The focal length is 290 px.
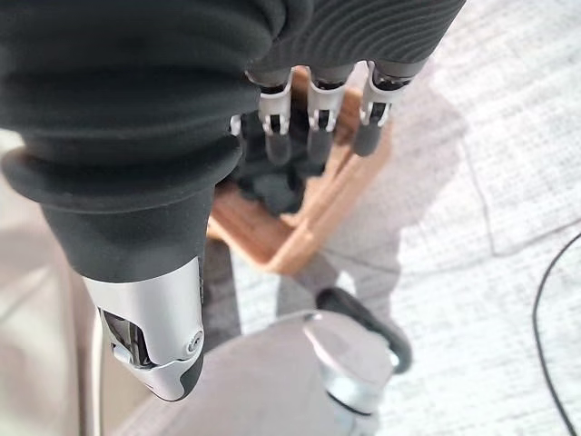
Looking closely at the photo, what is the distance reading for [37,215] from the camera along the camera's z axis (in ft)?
1.448

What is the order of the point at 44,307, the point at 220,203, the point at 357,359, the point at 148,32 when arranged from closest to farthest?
the point at 148,32, the point at 357,359, the point at 44,307, the point at 220,203

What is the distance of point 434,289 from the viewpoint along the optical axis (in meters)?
0.545

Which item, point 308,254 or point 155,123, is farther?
point 308,254

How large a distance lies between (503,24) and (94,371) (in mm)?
1046

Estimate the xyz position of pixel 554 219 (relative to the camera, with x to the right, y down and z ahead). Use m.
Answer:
(0.501, -0.022, 0.517)

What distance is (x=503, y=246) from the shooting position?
0.529 metres

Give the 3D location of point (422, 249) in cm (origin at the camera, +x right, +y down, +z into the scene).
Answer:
(28.6, 3.5, 56.7)

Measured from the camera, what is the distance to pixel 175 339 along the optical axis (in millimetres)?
81

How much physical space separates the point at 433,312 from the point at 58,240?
0.601 m

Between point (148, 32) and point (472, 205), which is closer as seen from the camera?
point (148, 32)

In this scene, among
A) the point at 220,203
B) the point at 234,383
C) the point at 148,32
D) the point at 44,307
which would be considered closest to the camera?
the point at 148,32

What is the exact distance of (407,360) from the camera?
528 millimetres

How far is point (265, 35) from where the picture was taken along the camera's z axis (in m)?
0.061

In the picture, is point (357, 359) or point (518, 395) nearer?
point (357, 359)

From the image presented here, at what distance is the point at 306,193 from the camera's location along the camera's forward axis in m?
0.510

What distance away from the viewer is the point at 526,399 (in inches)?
18.29

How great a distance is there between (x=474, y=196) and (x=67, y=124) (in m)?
0.670

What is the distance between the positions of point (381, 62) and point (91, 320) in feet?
1.685

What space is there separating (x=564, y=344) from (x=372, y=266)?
32.5 cm

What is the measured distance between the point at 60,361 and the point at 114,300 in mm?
449

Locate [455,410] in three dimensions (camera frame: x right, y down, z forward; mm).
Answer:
(303, 304, 488)

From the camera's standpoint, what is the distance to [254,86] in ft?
0.209
